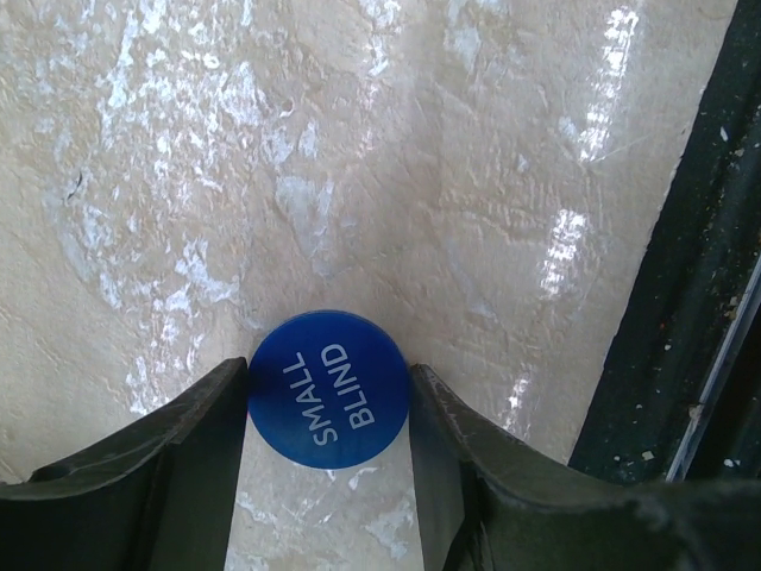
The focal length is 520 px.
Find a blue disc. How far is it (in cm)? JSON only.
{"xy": [328, 388], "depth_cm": 14.2}
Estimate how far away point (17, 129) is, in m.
0.148
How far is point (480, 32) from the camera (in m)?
0.133
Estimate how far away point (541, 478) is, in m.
0.068
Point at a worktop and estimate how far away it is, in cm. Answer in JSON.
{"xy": [82, 179], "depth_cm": 15.0}
